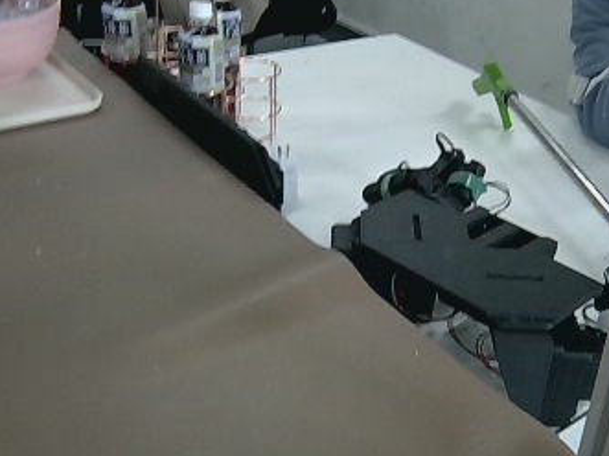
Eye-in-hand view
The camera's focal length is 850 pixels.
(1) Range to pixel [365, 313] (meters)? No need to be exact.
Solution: Somewhere near 0.78 m.
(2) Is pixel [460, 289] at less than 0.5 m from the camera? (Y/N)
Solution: N.
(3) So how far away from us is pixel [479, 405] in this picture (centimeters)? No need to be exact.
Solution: Maybe 67 cm.
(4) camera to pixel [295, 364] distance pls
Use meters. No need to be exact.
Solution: I'd say 0.71 m.
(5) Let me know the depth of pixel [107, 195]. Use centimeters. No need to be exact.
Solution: Maybe 99 cm.
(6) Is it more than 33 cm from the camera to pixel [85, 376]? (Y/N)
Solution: Y.
